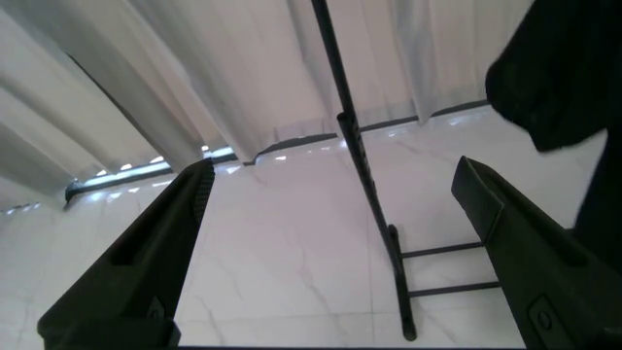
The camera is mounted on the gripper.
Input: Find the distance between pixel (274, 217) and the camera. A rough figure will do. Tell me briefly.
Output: 1.5 m.
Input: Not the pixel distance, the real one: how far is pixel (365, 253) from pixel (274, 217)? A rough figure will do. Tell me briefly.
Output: Best guess: 0.5 m.
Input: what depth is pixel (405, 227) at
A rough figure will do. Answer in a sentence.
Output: The camera is 1.2 m from pixel (405, 227).
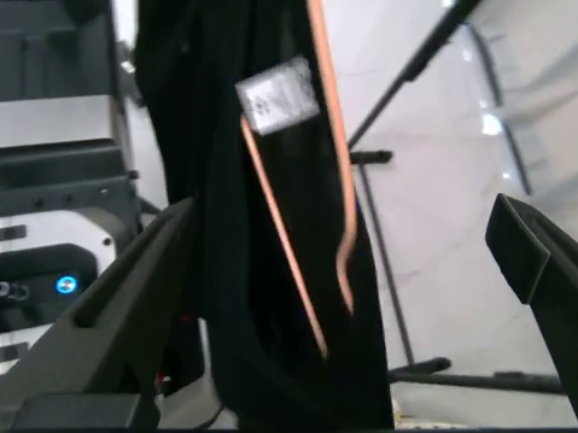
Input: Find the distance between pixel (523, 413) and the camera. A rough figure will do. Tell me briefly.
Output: 1.2 m.
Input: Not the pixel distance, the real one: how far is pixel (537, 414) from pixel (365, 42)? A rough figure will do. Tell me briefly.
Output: Best guess: 1.5 m.
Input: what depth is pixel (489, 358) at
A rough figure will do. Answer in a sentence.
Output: The camera is 1.2 m from pixel (489, 358).
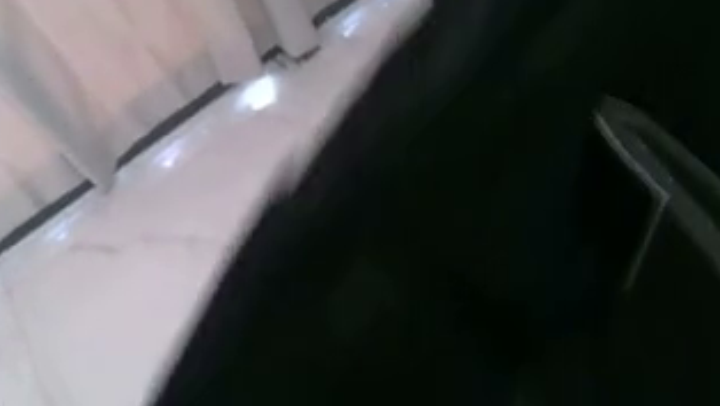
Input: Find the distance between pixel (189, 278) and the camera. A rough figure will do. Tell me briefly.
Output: 1.4 m.
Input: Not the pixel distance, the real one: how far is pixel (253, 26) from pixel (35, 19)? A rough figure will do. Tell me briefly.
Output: Best guess: 0.5 m.
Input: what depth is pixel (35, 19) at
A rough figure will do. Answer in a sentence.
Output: The camera is 1.4 m from pixel (35, 19).
